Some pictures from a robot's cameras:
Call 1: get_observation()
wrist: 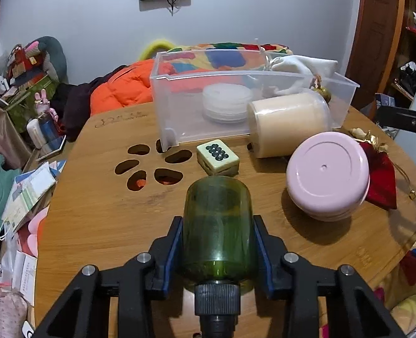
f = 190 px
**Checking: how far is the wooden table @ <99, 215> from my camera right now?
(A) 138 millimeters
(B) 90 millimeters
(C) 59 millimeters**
A

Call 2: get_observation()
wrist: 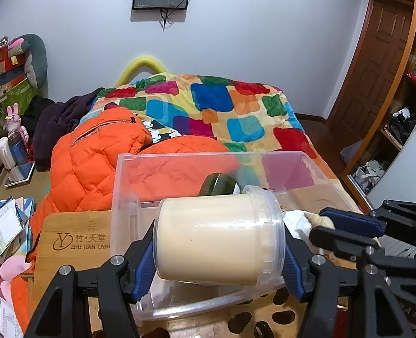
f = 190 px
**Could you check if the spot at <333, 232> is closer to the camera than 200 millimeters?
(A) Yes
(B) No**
A

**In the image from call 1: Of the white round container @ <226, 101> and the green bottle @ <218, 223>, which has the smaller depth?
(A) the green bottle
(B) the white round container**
A

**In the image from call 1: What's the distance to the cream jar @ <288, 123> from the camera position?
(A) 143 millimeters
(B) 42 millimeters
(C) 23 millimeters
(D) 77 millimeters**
A

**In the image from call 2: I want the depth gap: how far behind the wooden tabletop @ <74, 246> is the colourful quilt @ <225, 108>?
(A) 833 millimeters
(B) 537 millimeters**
B

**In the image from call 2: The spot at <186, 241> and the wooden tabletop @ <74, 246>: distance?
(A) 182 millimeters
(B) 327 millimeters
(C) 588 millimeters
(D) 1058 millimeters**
A

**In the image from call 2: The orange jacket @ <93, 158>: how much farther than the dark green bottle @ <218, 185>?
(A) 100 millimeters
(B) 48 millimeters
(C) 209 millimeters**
A

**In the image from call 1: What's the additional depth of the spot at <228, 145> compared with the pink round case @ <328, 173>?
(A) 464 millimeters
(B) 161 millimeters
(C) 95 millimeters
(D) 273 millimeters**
C

